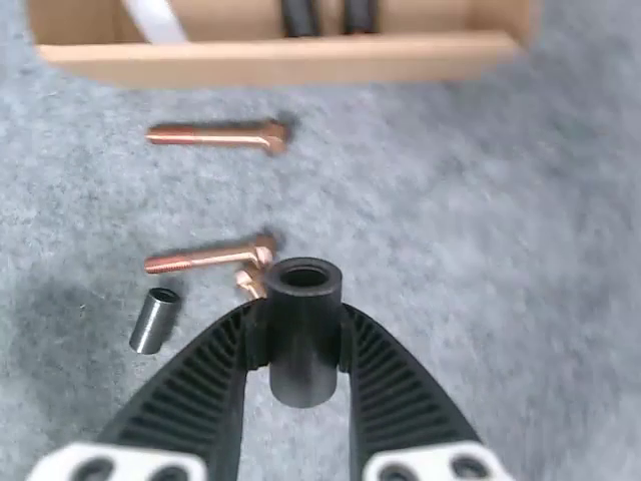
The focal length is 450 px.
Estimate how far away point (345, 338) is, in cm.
12.0
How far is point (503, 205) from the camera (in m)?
0.245
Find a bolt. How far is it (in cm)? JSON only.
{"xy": [258, 253], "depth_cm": 24.5}
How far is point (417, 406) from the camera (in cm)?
9.0
